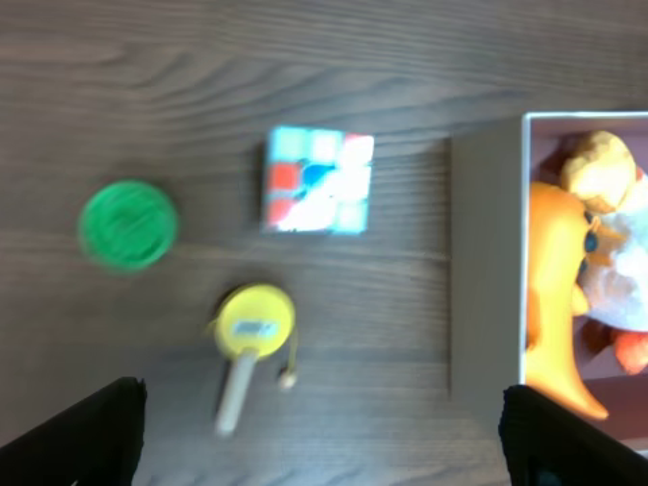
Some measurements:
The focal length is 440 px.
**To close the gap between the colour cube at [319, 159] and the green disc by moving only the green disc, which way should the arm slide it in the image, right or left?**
right

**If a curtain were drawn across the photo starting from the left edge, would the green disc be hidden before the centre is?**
yes

